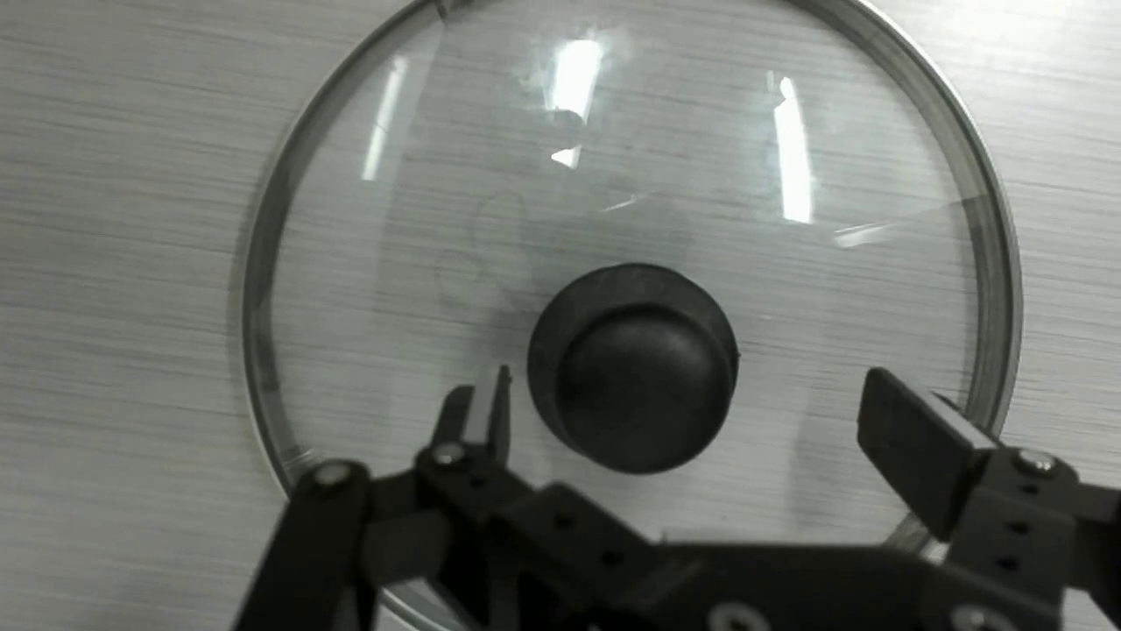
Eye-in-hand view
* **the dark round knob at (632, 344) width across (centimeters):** 5.6
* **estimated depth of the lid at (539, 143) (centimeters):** 20.7
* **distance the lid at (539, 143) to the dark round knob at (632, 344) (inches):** 3.2
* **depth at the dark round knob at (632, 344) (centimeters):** 16.2
